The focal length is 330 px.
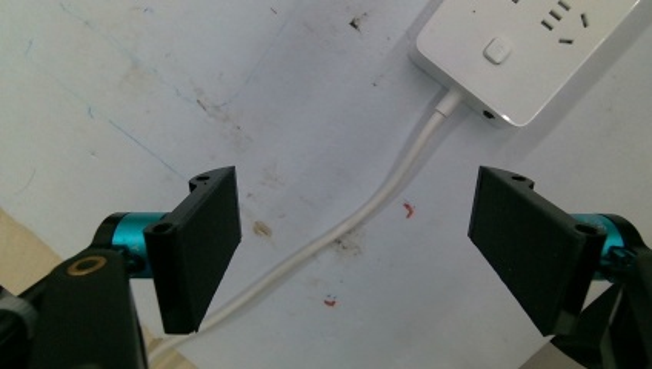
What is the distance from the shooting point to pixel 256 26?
0.235 meters

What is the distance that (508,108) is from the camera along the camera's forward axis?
0.196 m

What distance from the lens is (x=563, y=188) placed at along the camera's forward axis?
227mm

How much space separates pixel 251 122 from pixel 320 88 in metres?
0.057

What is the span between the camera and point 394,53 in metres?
0.227

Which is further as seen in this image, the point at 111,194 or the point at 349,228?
the point at 111,194

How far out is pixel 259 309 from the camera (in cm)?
27.0

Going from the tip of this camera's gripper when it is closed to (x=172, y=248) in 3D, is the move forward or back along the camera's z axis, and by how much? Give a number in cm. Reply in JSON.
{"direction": "back", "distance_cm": 4.0}

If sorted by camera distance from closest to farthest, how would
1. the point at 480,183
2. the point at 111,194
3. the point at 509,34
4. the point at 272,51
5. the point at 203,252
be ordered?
the point at 203,252 < the point at 480,183 < the point at 509,34 < the point at 272,51 < the point at 111,194

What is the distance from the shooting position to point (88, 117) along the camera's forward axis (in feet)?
0.859

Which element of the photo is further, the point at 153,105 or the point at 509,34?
the point at 153,105

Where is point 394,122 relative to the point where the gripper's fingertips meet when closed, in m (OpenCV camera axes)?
(0.038, -0.046, 0.122)

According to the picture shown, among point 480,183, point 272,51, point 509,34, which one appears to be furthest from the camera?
point 272,51

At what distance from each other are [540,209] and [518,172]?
170 millimetres

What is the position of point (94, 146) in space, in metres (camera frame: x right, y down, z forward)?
(-0.185, -0.030, 0.265)

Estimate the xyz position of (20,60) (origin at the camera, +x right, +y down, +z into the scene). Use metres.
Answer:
(-0.240, -0.098, 0.261)

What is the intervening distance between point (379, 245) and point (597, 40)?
0.592ft

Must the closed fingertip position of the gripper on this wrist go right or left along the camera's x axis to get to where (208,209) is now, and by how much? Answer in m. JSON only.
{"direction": "left", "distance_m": 0.041}

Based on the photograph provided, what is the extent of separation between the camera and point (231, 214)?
0.110m

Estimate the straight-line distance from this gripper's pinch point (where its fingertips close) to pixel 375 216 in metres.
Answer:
0.139

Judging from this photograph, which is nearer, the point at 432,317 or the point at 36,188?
the point at 432,317

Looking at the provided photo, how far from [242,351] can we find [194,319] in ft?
0.761

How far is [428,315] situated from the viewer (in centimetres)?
25.4

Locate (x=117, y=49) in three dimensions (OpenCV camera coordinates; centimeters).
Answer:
(-15.8, -10.2, 25.0)

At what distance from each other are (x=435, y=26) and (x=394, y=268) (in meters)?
0.166

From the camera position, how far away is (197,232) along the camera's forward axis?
8.0 centimetres

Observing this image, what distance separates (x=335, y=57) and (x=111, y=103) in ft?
0.582
